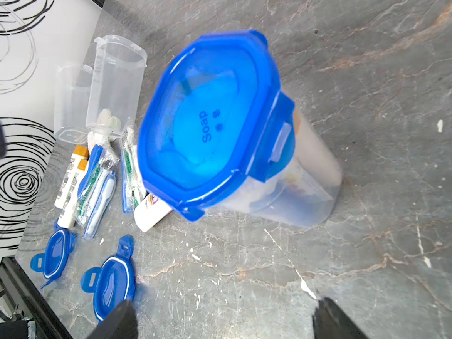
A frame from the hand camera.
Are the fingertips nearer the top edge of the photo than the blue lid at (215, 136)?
no
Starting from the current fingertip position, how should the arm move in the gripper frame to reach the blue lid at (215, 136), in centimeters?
left: 0.5, up: 4.8 and forward: 4.4
